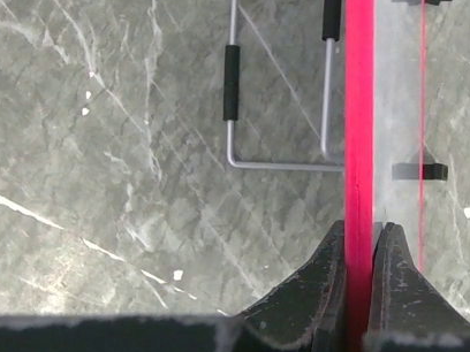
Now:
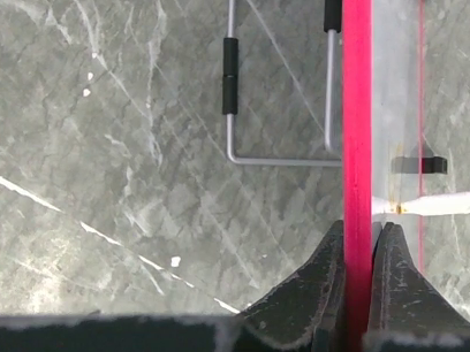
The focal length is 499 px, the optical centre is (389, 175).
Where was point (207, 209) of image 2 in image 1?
[208, 223]
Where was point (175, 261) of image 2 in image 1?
[178, 274]
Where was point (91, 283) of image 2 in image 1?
[95, 298]
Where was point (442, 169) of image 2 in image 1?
[442, 176]
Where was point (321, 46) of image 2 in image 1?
[319, 55]
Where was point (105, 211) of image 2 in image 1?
[107, 227]
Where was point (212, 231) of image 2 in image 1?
[213, 244]
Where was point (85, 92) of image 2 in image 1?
[84, 111]
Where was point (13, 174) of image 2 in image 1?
[15, 194]
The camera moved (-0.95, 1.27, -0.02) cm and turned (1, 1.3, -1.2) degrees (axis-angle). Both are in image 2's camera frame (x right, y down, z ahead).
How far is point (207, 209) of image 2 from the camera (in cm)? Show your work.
Same point in image 1: (208, 223)
Lens distortion: small
Without the rotation = (208, 223) rotated by (-1, -1.3, 1.2) degrees = (194, 228)
Parallax in y = 228 − 209 = 19 px
Pixels from centre = 228 − 175 = 53 px
Depth = (focal length × move down − pixels from centre × move ahead) ÷ parallax = (499 × 1.27 − 53 × (-0.02)) ÷ 19 = (633.73 − (-1.06)) ÷ 19 = 634.79 ÷ 19 = 33.4 cm
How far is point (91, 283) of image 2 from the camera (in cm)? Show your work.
Same point in image 1: (95, 298)
Lens distortion: small
Without the rotation = (95, 298) rotated by (-1, -1.3, 1.2) degrees = (76, 303)
Parallax in y = 303 − 283 = 20 px
Pixels from centre = 303 − 175 = 128 px
Depth = (focal length × move down − pixels from centre × move ahead) ÷ parallax = (499 × 1.27 − 128 × (-0.02)) ÷ 20 = (633.73 − (-2.56)) ÷ 20 = 636.29 ÷ 20 = 31.8 cm
